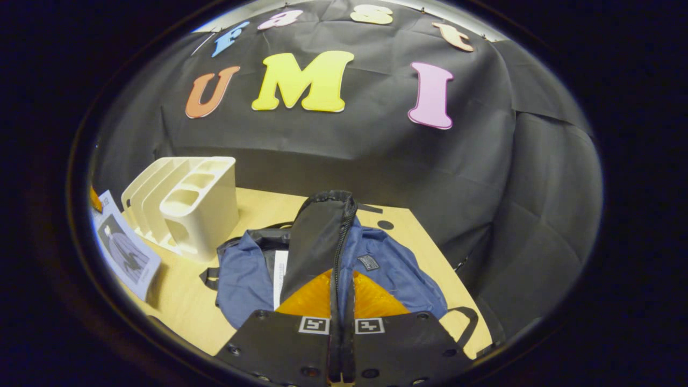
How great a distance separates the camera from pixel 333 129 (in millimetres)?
538

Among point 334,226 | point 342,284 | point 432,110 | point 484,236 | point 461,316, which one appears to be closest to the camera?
point 342,284

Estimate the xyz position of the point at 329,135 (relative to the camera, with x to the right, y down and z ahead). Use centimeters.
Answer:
(-3.6, -28.1, 54.8)

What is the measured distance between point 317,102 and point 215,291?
66.8 cm

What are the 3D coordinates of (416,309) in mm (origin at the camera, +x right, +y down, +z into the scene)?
(120, 179, 217)

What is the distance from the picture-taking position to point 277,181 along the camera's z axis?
0.652m

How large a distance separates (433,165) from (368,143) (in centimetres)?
24.6

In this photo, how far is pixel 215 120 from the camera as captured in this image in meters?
0.515

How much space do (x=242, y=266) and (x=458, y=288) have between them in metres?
0.481

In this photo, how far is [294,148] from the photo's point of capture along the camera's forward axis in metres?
0.578

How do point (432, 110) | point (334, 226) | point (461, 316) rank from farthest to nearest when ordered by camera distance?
point (432, 110), point (461, 316), point (334, 226)

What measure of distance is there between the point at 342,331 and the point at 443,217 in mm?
715

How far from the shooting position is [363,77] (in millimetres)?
436

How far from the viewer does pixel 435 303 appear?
0.734 feet

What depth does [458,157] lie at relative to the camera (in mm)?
512

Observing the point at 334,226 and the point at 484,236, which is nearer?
the point at 334,226

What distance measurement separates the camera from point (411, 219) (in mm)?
616

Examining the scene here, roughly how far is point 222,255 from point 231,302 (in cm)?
13.5

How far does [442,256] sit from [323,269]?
433 millimetres

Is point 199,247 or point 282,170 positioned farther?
point 282,170

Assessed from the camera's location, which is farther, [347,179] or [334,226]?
[347,179]

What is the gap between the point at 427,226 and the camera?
67.8 centimetres

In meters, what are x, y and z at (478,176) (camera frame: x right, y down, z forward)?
(0.534, -0.147, 0.521)
